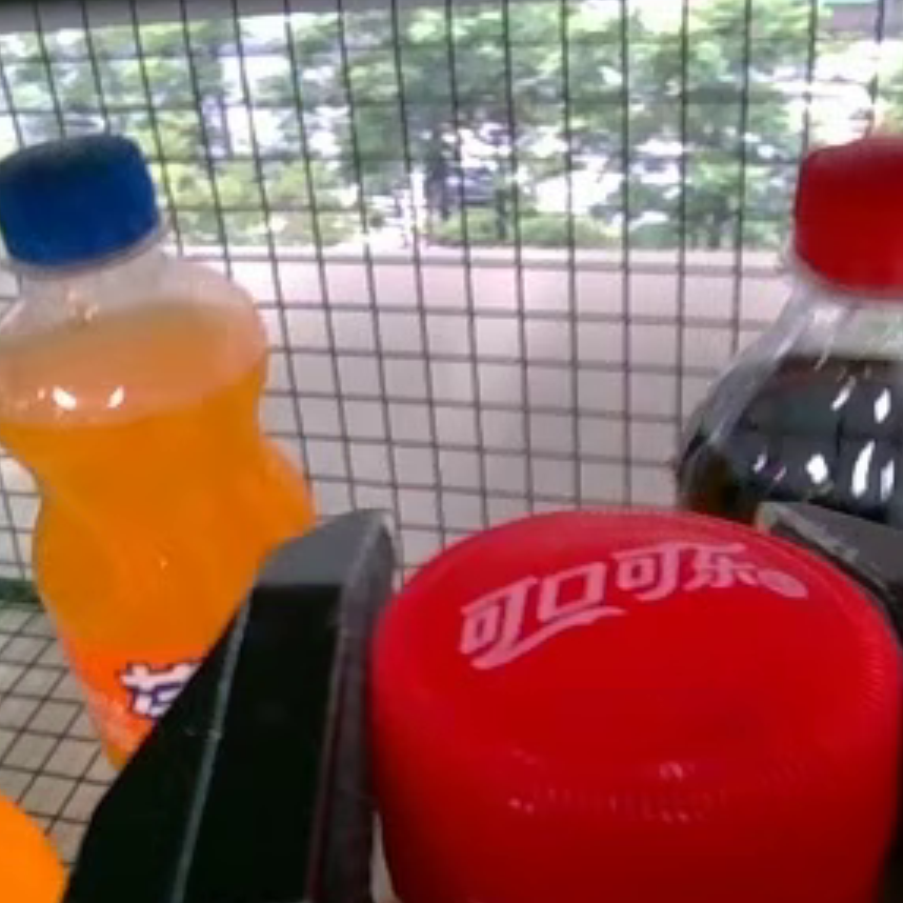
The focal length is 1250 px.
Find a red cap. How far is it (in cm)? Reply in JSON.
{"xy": [633, 753], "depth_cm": 6.5}
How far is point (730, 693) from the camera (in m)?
0.068
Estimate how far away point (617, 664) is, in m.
0.071
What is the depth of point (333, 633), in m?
0.078
